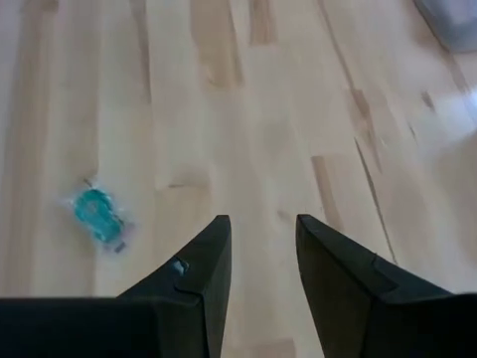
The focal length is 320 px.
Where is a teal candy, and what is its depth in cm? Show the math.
Location: (93, 205)
Edges: (81, 194), (119, 236)
Span in pixels = sqrt((119 - 81)^2 + (236 - 194)^2) = 57 px
Real span: about 4.3 cm
Depth = focal length * real span / span in pixels = 320 * 4.3 / 57 = 24.1 cm
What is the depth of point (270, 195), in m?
0.263
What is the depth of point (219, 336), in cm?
7.9
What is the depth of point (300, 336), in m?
0.224
